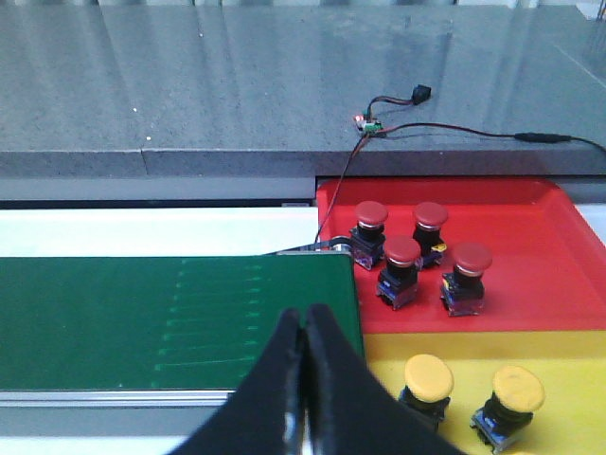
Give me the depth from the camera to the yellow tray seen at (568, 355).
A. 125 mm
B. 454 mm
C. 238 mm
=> B
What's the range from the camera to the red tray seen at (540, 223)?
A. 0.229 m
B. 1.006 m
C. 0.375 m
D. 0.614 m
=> D
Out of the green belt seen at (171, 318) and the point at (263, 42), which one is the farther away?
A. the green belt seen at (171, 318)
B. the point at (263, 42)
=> B
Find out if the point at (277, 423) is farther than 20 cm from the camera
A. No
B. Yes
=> A
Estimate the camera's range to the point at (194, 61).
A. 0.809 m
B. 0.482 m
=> A
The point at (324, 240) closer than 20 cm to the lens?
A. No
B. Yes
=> A
